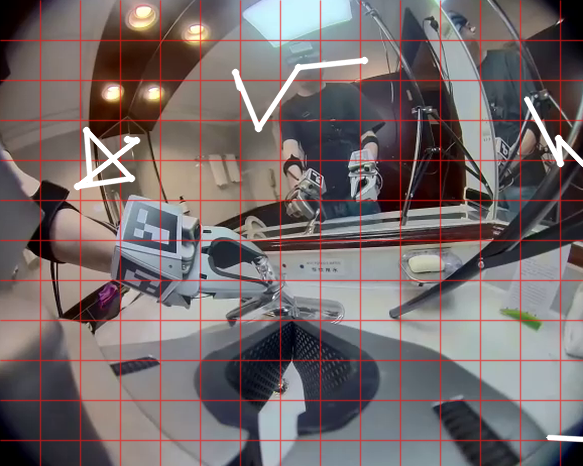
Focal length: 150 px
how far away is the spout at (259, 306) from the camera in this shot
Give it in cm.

approx. 25.6 centimeters

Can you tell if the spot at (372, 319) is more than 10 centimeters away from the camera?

yes

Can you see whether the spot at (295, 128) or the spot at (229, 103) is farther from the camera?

the spot at (229, 103)

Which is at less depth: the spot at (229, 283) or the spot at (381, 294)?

the spot at (229, 283)

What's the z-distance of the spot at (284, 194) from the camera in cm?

approx. 194.0 centimeters

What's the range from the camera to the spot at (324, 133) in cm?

approx. 72.9 centimeters

